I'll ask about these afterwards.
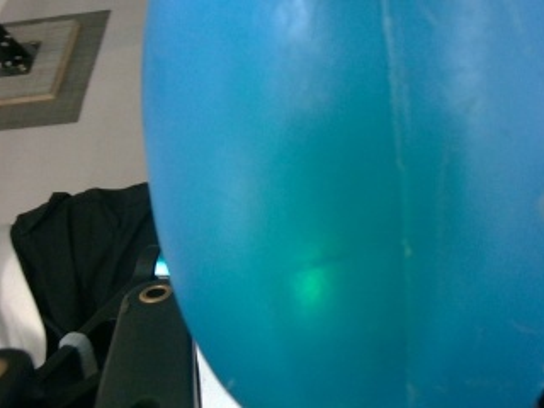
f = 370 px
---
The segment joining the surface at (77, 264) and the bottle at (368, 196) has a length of 43.8 cm.
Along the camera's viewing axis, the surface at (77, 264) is 41.7 cm out.
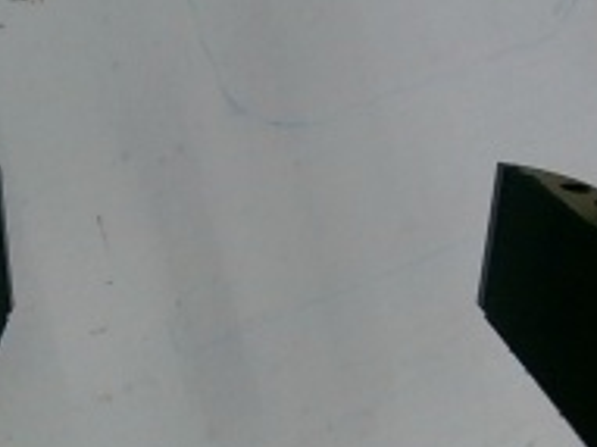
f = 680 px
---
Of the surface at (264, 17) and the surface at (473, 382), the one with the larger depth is the surface at (473, 382).
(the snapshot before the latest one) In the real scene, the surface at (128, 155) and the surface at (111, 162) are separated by 5.3 cm, point to point.
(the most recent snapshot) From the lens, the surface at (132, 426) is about 27.9 cm away.
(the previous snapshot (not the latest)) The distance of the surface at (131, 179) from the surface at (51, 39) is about 77.2 cm.
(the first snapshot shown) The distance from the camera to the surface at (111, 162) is 112.4 cm.
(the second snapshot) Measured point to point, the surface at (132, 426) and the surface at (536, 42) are 24.3 cm apart.
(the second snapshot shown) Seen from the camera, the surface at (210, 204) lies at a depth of 28.0 cm.
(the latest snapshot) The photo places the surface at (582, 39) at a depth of 33.0 cm.
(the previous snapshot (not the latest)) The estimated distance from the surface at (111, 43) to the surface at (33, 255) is 119.8 cm.
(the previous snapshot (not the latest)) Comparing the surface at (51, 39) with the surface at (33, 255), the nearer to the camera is the surface at (33, 255).
